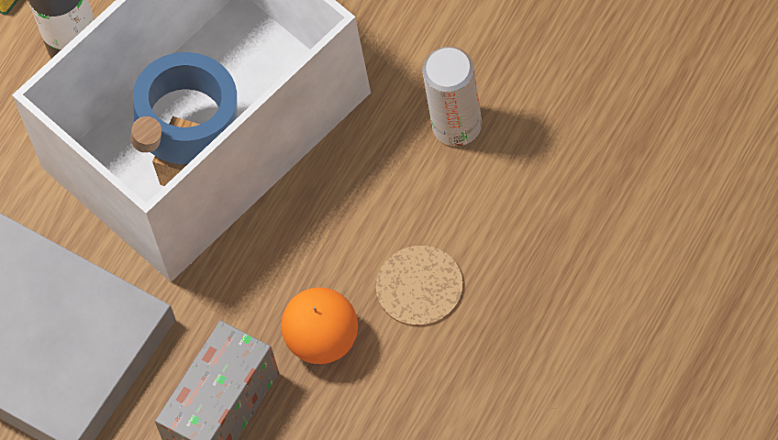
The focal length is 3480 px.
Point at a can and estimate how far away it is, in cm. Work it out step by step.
Location: (452, 95)
Opposite edges: (427, 100), (477, 92)
Apparent size = √((477 − 427)² + (100 − 92)²) = 51 px
Real size ≈ 5.2 cm
Depth = focal length × real size / apparent size = 3480 × 5.2 / 51 = 354.8 cm
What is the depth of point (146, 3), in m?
3.636
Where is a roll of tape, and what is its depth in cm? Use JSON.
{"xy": [185, 78], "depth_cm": 365.1}
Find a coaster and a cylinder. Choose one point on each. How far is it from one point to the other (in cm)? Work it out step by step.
Coaster: at (419, 285), depth ≈ 361.1 cm
Cylinder: at (146, 134), depth ≈ 355.8 cm
Offset across the image ≈ 32.1 cm
Depth offset = 361.1 − 355.8 = 5.3 cm
Total distance = √(offset across the image² + depth offset²) = √(32.1² + 5.3²) = 32.5 cm
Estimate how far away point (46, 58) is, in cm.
377.1
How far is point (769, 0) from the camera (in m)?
3.722
